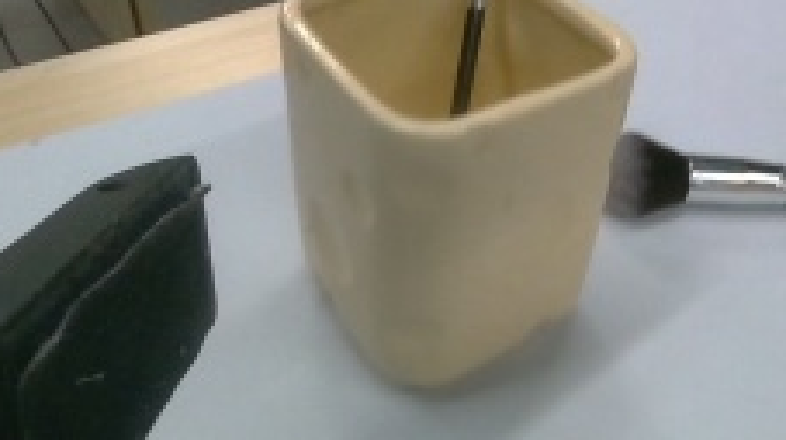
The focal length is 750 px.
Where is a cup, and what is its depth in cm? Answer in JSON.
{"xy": [451, 171], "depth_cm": 17.9}
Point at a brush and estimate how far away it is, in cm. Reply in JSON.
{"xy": [770, 185], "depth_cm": 31.4}
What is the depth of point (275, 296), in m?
0.266
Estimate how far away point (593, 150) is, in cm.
21.0
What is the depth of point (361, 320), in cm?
23.1
